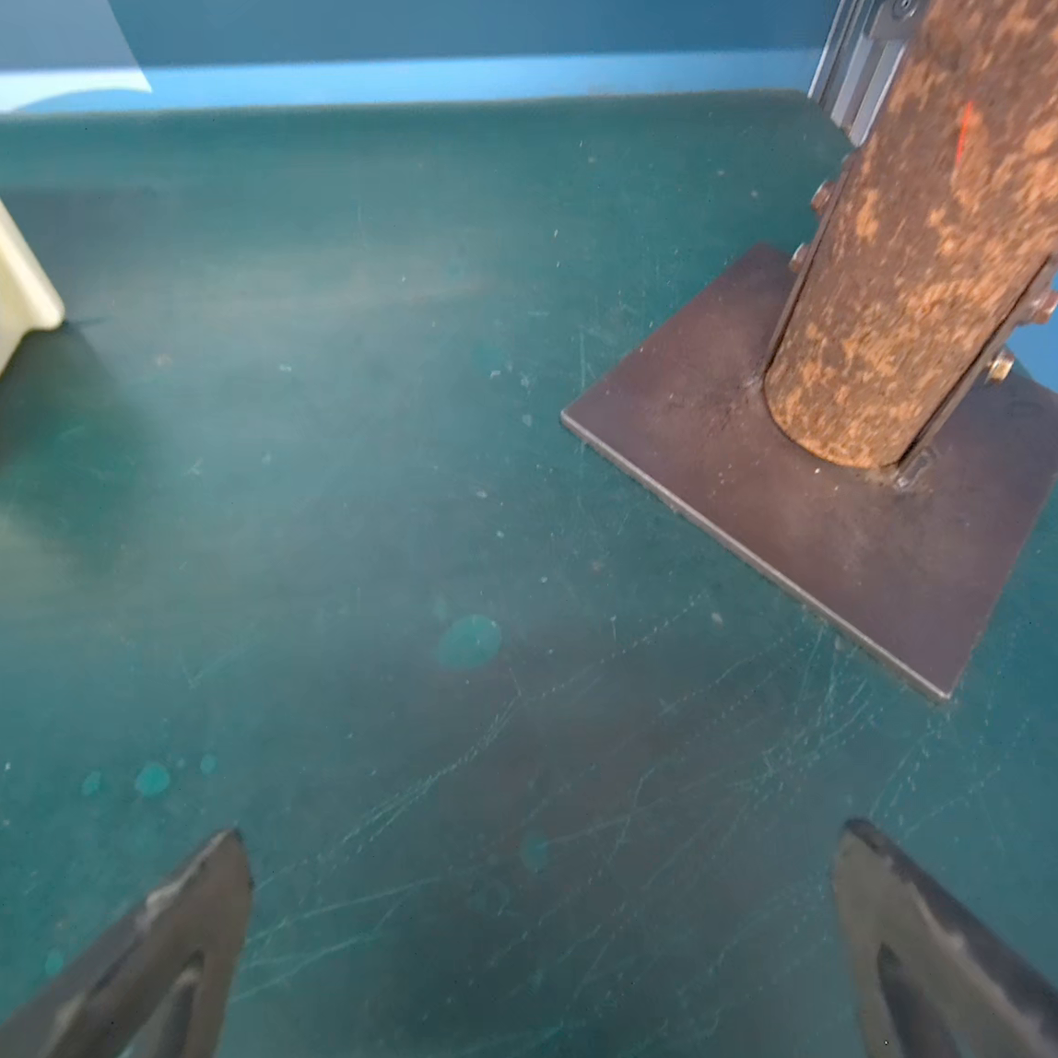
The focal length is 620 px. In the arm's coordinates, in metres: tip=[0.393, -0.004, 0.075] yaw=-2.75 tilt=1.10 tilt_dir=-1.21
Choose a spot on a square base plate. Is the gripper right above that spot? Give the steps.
Square base plate: at (899, 562)
Spot straight below the gripper: (512, 936)
Error right in the image ≈ 0.127 m
Error up in the image ≈ 0.101 m
Image right, in the arm's axes = (cos(yaw), sin(yaw)) = (cos(-2.75), sin(-2.75)) = (-0.924, -0.382)
Image up, in the arm's axes = (-sin(yaw), cos(yaw)) = (0.382, -0.924)
Move = error right * image right + error up * image up = 0.127 * (-0.924, -0.382) + 0.101 * (0.382, -0.924) = (-0.079, -0.142) m
Goal = tip + move = (0.393, -0.004) + (-0.079, -0.142) = (0.314, -0.146) m
Distance to move = sqrt((-0.079)^2 + (-0.142)^2) = 0.162 m
Lined up (within 0.02 m)? 0.162 >= 0.02, so no
